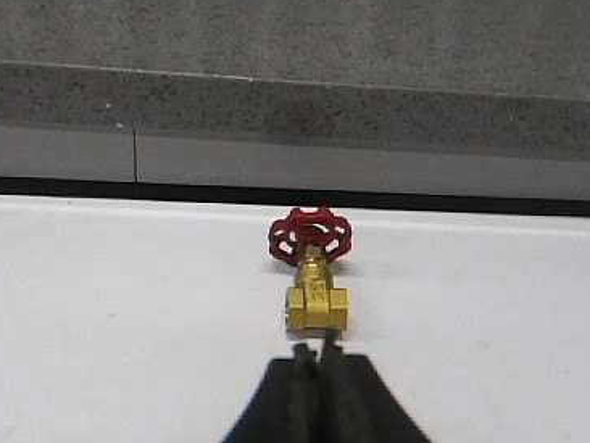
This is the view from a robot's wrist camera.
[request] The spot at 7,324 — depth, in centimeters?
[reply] Roughly 44.3 cm.
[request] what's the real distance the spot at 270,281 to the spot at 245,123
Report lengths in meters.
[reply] Roughly 0.104 m.
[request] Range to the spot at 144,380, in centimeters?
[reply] About 41.6 cm from the camera.
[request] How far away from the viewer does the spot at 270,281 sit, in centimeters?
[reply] Roughly 49.1 cm from the viewpoint.
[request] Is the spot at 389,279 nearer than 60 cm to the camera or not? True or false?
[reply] True.
